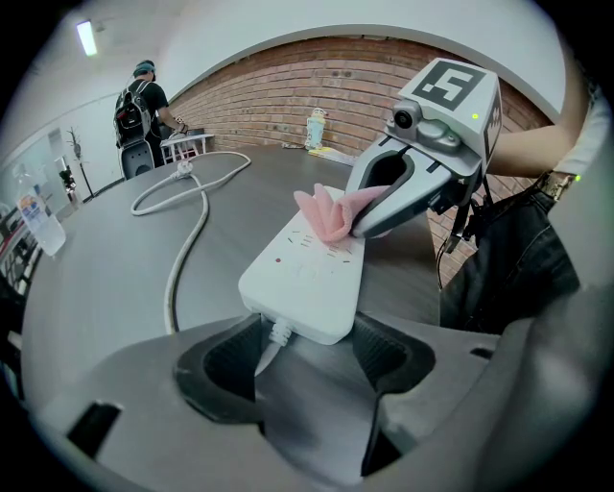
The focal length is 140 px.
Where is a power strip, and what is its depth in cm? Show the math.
Pixel: (303, 282)
Endpoints: (259, 255), (357, 298)
Size in the image = √((357 - 259)² + (298 - 255)²) = 107 px
Real size ≈ 8.2 cm
Depth = focal length · real size / size in the image = 140 · 8.2 / 107 = 10.7 cm
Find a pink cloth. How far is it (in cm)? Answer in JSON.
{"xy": [333, 219], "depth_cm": 12.4}
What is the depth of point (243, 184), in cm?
27.6
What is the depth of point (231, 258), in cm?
14.1
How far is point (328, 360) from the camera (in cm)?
8.8
